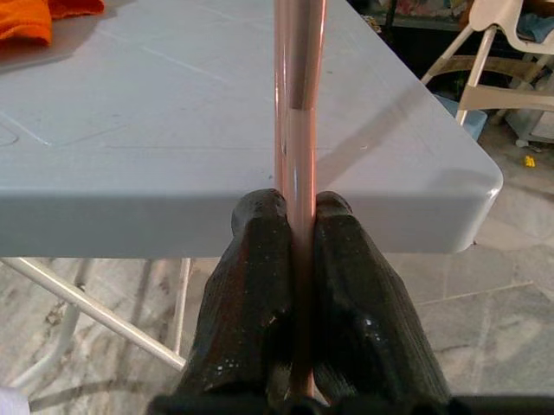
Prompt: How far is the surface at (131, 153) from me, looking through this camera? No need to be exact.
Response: Somewhere near 16 cm.

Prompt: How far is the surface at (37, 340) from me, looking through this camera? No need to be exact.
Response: Somewhere near 86 cm.

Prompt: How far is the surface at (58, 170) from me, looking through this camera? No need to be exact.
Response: Somewhere near 15 cm.

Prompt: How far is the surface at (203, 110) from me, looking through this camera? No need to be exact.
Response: Somewhere near 19 cm.

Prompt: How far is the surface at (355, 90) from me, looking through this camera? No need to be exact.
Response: Somewhere near 23 cm.

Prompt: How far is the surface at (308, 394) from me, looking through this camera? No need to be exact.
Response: Somewhere near 7 cm.

